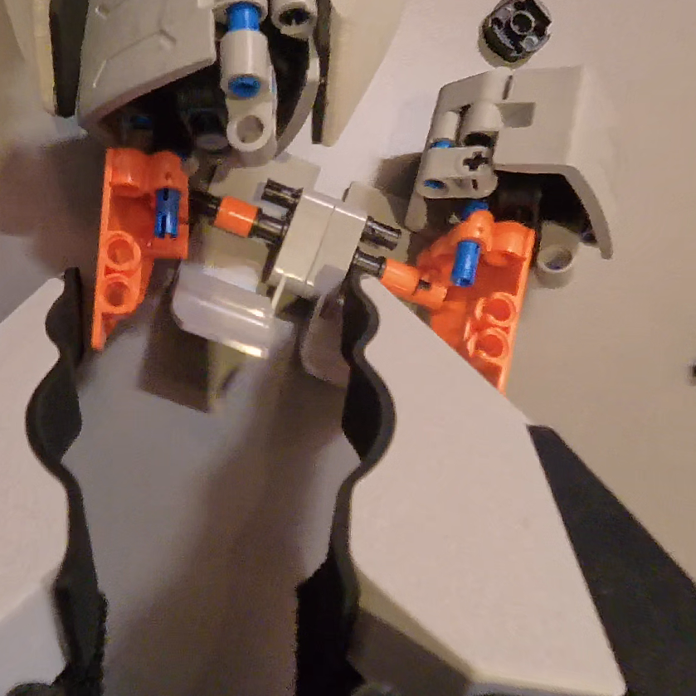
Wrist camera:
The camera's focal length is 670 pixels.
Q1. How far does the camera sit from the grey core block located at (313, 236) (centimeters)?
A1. 14.1 cm

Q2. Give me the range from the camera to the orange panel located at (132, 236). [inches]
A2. 4.8 in

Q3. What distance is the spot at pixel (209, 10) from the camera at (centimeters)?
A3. 10.1 cm

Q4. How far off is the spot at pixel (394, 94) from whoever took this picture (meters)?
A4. 0.175 m

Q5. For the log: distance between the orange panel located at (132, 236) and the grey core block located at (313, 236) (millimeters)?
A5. 39 mm

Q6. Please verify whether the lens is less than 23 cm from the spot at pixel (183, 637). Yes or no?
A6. yes

